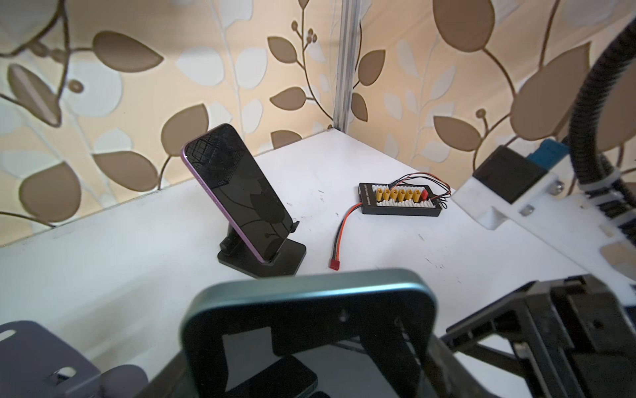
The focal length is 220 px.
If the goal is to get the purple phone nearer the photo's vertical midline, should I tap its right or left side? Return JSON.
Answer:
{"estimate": "left"}
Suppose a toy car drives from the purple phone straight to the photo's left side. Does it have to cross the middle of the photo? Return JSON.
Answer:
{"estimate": "no"}
